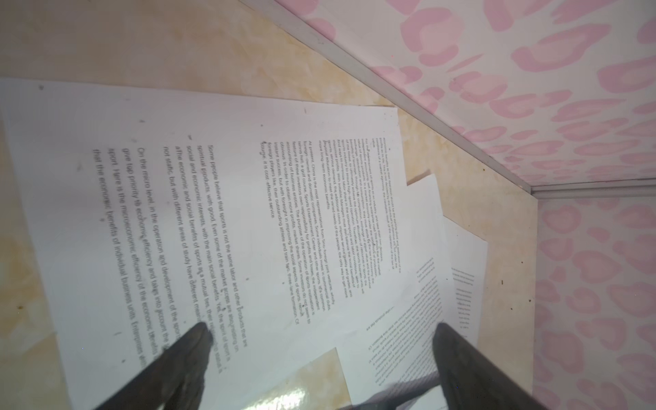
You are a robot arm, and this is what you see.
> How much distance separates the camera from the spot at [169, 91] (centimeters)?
14.4
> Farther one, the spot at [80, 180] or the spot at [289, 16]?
spot at [289, 16]
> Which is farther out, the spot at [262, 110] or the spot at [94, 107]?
spot at [262, 110]
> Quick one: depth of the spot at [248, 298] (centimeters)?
17.0
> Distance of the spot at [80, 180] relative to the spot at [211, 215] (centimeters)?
6.6
